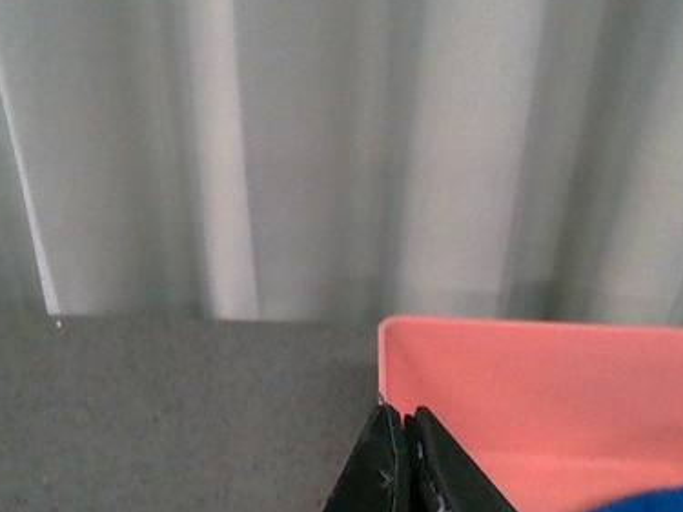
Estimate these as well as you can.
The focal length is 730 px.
Find the distance between the spot at <28, 97> and the camera. Use millimeters.
roughly 507 mm
Estimate how far the spot at <583, 128> lies from the spot at <8, 336> in the physical scene. Use millimeters.
roughly 483 mm
How far would I have to move to get from the spot at <592, 436> to the spot at <28, 97> in a straight line (millimeters)?
roughly 451 mm
camera to the spot at <8, 336> longer than camera to the spot at <592, 436>?
yes
